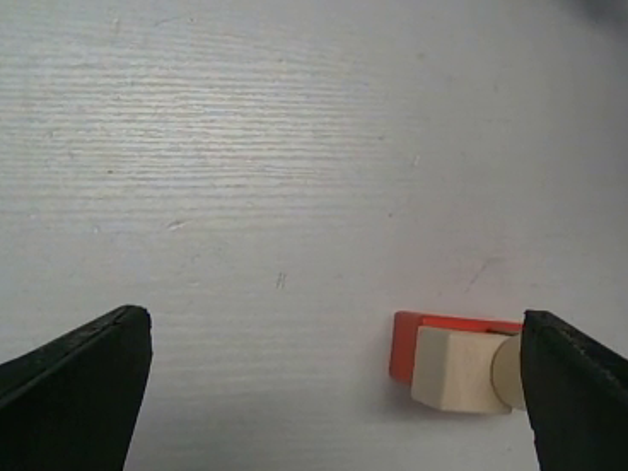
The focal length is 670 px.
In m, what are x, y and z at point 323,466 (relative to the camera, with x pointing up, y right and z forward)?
(-0.100, 0.004, 0.289)

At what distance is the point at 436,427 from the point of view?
0.996 feet

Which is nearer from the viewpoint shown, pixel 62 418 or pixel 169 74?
pixel 62 418

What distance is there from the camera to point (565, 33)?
1.084 ft

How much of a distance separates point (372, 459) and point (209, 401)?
3.07 inches

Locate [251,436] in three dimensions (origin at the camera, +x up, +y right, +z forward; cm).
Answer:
(-8.4, -2.6, 28.2)

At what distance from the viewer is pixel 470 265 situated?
1.021 feet

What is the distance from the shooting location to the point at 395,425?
0.30m

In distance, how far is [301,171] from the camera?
0.29 metres

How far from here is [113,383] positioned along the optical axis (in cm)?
13.1

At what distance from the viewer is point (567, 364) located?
0.368ft

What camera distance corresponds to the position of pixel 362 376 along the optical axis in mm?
296

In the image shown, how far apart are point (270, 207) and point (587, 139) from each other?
0.17 metres

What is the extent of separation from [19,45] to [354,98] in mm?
136

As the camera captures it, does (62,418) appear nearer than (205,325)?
Yes

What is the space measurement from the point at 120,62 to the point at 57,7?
0.101ft

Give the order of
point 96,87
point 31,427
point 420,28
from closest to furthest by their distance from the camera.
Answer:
point 31,427 → point 96,87 → point 420,28
